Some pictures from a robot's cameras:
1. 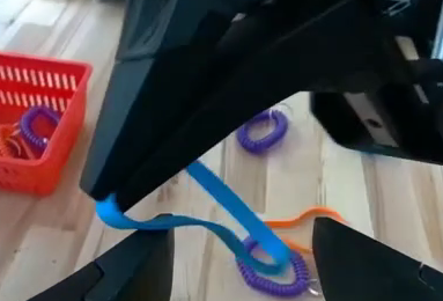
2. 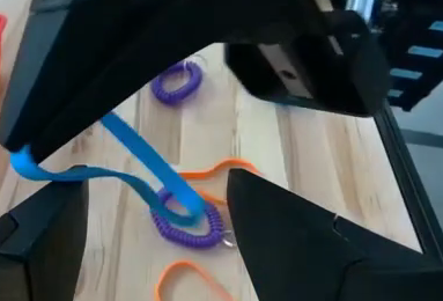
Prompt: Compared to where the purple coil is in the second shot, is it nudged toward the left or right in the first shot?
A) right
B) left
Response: A)

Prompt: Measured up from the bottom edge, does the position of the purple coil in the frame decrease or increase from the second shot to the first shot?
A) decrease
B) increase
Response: A)

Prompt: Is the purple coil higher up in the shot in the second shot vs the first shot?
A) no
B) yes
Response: B)

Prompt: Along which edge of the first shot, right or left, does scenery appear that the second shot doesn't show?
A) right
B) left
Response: B)

